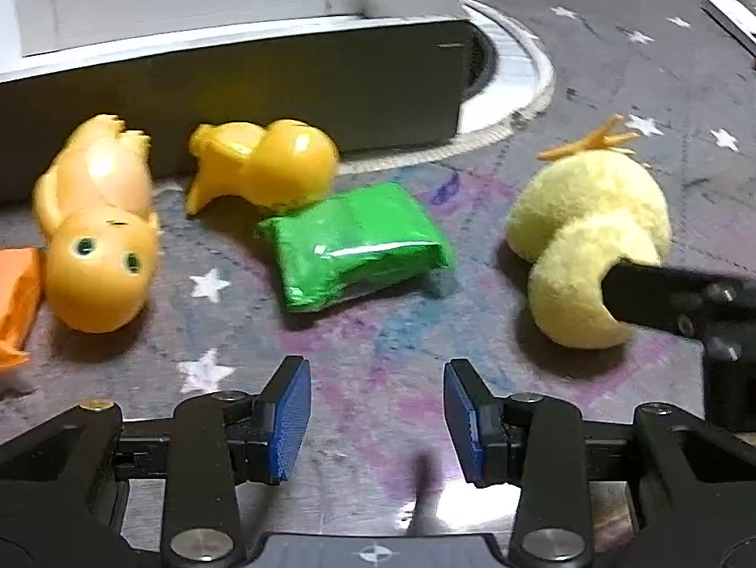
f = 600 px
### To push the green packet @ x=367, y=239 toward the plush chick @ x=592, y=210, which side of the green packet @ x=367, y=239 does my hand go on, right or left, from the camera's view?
left

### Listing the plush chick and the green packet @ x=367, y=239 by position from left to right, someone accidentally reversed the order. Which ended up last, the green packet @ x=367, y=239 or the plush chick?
the green packet

